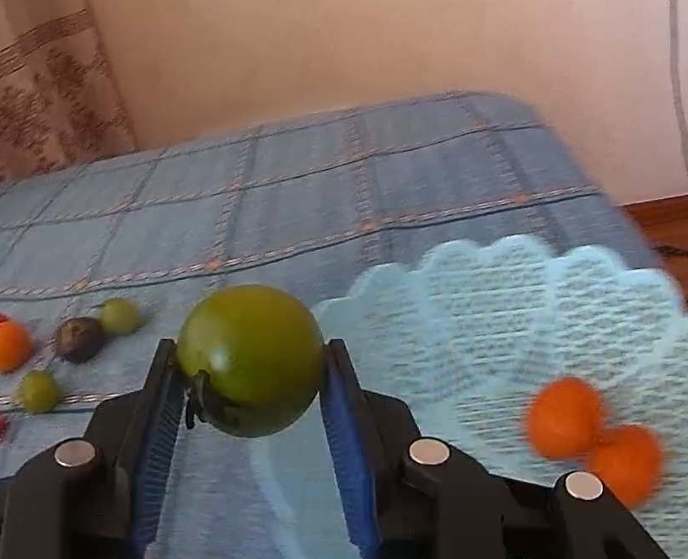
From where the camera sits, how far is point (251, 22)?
1.092 meters

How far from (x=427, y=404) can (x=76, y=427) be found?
21.6 cm

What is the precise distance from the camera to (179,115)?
1237 millimetres

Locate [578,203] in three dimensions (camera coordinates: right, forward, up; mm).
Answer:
(187, 377, 54)

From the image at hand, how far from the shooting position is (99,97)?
1.126 m

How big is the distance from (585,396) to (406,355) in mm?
95

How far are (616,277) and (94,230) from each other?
45.9cm

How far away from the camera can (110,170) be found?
608mm

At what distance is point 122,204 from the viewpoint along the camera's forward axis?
514 millimetres

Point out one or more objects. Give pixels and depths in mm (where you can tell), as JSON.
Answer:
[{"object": "round green fruit", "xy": [251, 359], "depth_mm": 104}, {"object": "pale blue lace basket", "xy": [464, 315]}]

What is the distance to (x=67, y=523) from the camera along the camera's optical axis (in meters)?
0.060

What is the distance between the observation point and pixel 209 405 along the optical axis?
0.349 ft

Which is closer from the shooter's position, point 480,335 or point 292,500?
point 292,500

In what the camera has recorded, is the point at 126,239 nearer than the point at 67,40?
Yes

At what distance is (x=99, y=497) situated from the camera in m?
0.070

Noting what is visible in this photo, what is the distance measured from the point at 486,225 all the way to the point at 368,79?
0.924m

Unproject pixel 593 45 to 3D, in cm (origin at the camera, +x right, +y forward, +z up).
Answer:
(66.3, 111.7, 56.3)

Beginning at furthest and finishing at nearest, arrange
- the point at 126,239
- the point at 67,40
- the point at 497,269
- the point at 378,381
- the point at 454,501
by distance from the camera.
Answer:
1. the point at 67,40
2. the point at 126,239
3. the point at 497,269
4. the point at 378,381
5. the point at 454,501
